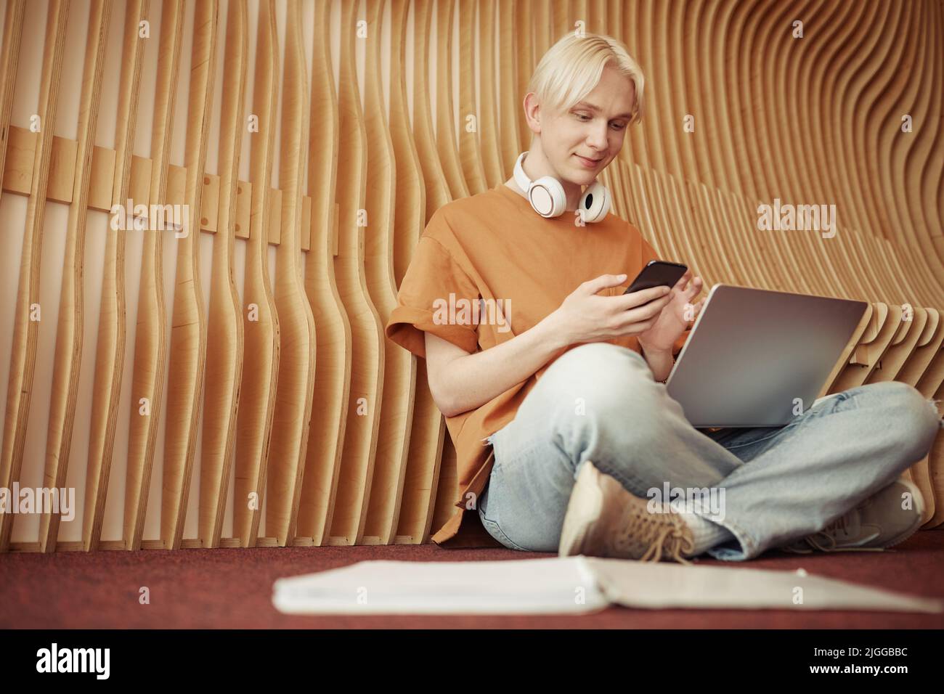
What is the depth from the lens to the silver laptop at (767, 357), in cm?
138.2
